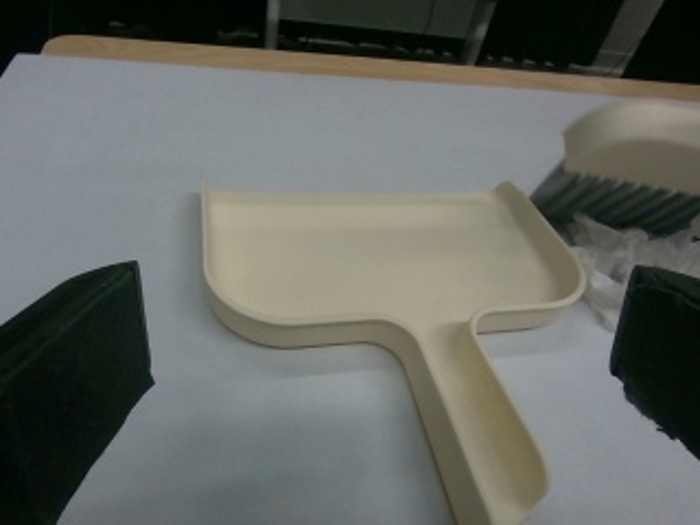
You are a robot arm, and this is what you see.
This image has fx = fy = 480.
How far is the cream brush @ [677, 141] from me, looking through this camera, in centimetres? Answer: 20.6 cm
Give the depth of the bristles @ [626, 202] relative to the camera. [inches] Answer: 9.9 in
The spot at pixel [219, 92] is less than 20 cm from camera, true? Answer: Nope
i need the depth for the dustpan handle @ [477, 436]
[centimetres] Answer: 17.2 cm
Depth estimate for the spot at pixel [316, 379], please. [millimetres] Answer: 180 mm
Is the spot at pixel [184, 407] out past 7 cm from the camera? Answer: Yep
